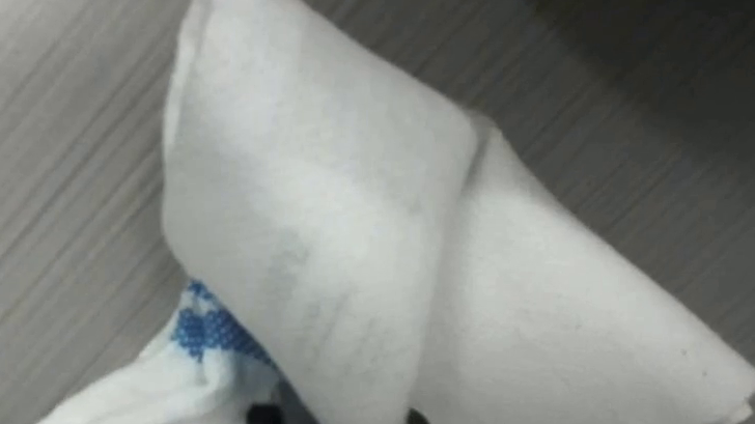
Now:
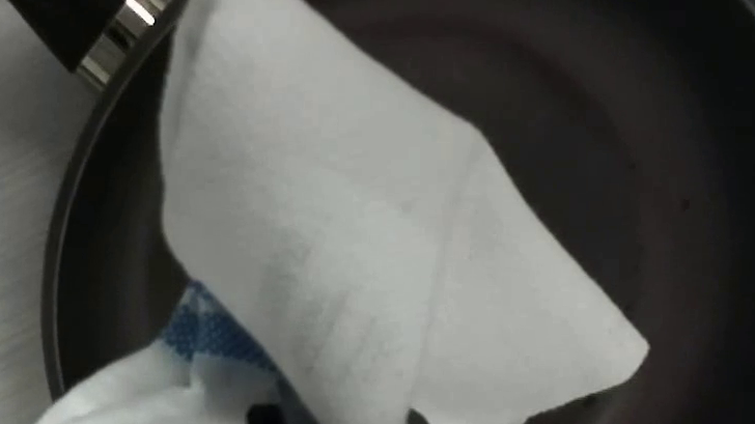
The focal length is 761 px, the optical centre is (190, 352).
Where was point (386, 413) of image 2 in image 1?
moved
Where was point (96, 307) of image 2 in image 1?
out of view
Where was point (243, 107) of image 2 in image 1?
moved
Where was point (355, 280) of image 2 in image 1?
moved
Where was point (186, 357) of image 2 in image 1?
moved
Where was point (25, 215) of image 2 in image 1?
out of view
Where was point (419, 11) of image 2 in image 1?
out of view
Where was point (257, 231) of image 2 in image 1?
moved
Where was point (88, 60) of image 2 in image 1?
out of view
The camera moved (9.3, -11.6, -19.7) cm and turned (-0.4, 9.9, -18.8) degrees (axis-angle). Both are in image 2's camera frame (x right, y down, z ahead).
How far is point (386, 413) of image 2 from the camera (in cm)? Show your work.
Match in image 1: it moved, so can't triangulate
Estimated depth: about 13.6 cm
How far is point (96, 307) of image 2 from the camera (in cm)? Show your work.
Match in image 1: out of view, so can't triangulate
Estimated depth: about 33.5 cm
